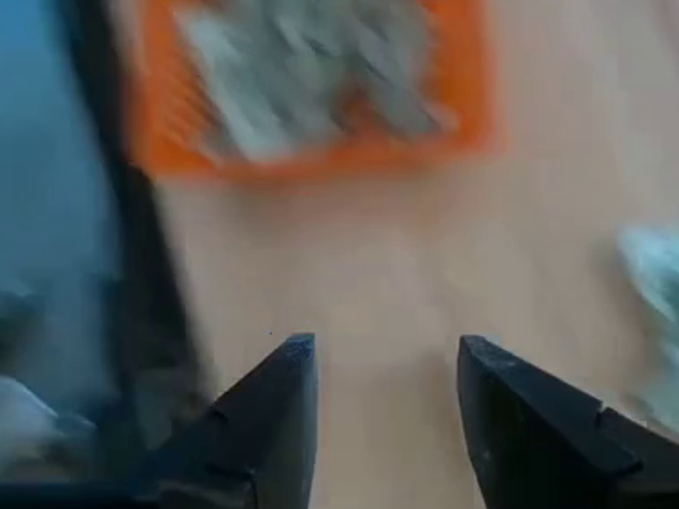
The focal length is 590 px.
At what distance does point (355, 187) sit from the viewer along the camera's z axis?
234 millimetres

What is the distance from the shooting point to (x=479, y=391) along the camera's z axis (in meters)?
0.091

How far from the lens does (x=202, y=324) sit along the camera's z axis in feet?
0.757

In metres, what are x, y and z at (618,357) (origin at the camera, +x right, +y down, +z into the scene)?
(0.104, 0.039, 0.218)

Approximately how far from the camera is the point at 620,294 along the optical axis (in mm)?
221

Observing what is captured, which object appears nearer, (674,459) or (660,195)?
(674,459)

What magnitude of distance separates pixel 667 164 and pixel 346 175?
0.125 m

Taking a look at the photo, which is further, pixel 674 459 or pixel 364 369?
pixel 364 369

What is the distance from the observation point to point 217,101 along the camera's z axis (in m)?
0.228

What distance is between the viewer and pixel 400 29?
0.226 meters

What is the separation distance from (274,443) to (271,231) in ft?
0.559

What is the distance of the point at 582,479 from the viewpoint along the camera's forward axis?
0.062 m

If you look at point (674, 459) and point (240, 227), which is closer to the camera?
point (674, 459)

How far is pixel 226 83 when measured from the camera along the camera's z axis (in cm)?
22.7

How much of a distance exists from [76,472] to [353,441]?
11.0cm

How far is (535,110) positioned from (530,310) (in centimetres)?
7.9

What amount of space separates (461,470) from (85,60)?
0.229 m

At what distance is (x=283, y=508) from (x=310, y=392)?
0.068 ft

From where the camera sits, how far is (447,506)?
0.217 meters

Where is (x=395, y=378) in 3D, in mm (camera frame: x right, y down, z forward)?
(21, 48, 223)

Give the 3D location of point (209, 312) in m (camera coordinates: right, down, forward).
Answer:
(-0.051, 0.023, 0.231)
